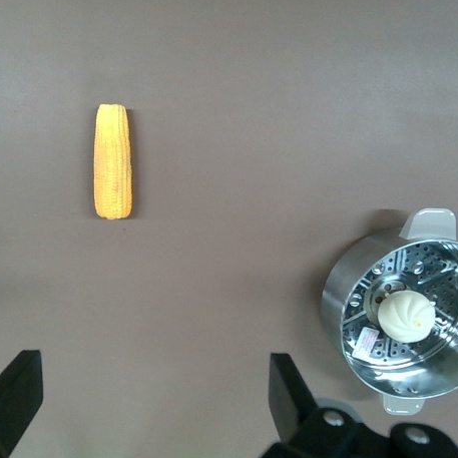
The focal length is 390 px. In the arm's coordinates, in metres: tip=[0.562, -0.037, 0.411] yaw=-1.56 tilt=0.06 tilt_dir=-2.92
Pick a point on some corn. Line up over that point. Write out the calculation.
Corn: at (112, 148)
Where the gripper would land: (171, 213)
Offset right in the picture ≈ -0.074 m
Offset up in the picture ≈ 0.093 m
Picture right, in the arm's axes = (cos(yaw), sin(yaw)) = (cos(-1.56), sin(-1.56)) = (0.011, -1.000)
Picture up, in the arm's axes = (-sin(yaw), cos(yaw)) = (1.000, 0.011)
Move = offset right × picture right + offset up × picture up = -0.074 × (0.011, -1.000) + 0.093 × (1.000, 0.011) = (0.092, 0.075) m
Target = tip + move = (0.562, -0.037) + (0.092, 0.075) = (0.654, 0.038) m
Length of the move = √(0.092² + 0.075²) = 0.119 m
Lined up before the move (within 0.02 m)? 0.119 ≥ 0.02, so no
